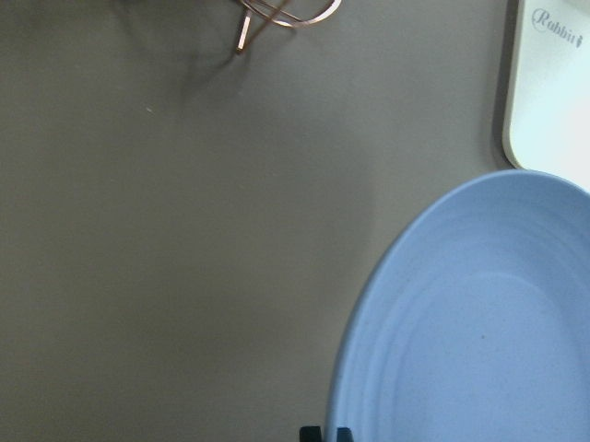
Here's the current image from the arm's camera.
the spot at (204, 174) depth from viewpoint:
292 millimeters.
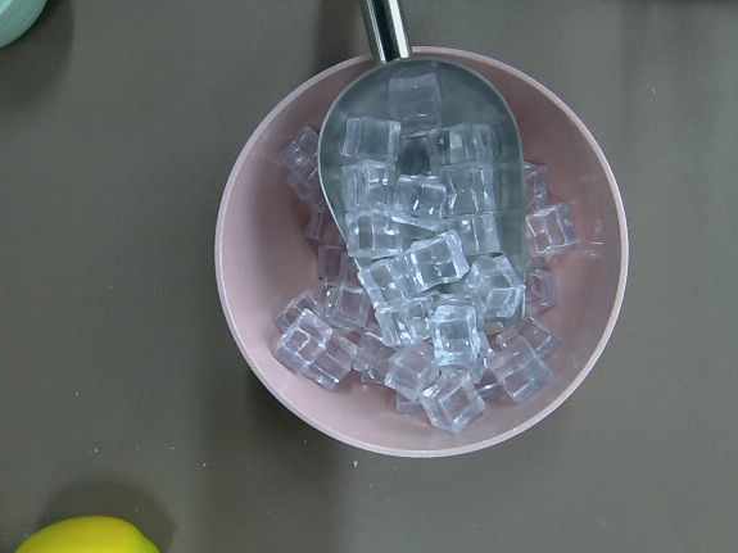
the spot at (125, 98) depth from viewpoint:
399 millimeters.
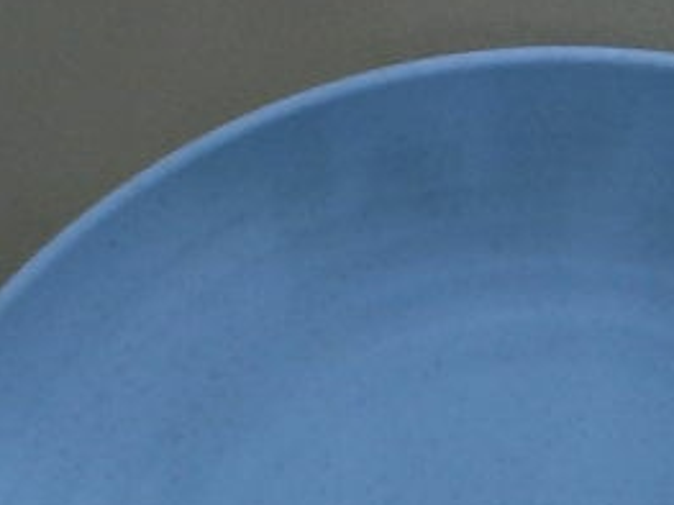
the spot at (11, 62) depth from viewpoint:
220 millimeters.
